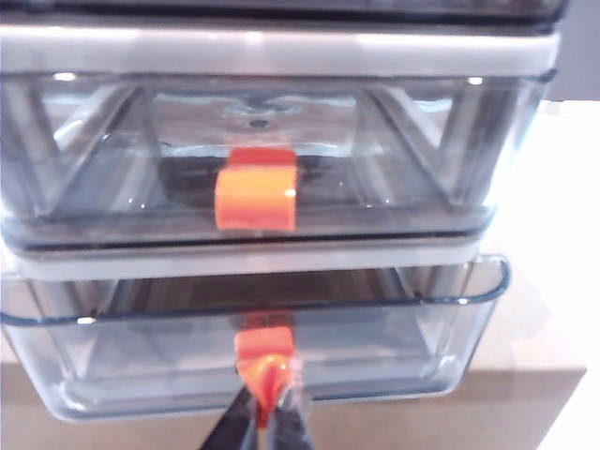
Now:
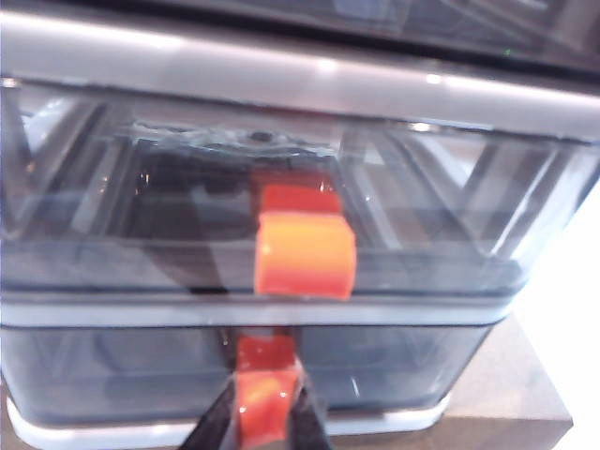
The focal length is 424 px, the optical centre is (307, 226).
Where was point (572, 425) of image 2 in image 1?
[585, 370]
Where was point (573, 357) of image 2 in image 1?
out of view
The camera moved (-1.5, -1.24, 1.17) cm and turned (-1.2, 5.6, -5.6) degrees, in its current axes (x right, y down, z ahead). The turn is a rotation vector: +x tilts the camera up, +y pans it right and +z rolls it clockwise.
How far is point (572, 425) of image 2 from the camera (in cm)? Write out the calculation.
Same point in image 1: (585, 370)
Lens distortion: small
Without the rotation = (585, 370) rotated by (1.2, -5.6, 5.6) degrees = (514, 375)
Shift in x = 514 - 572 = -58 px
Pixels from centre = 514 - 307 = 207 px
Depth = (focal length * move right - pixels from centre * move ahead) / shift = (424 * (-1.5) - 207 * 1.17) / (-58) = (-636 - 242.19) / (-58) = -878.19 / (-58) = 15.1 cm
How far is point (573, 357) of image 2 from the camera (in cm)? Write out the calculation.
Same point in image 1: out of view, so can't triangulate
Depth by eye: about 30.6 cm
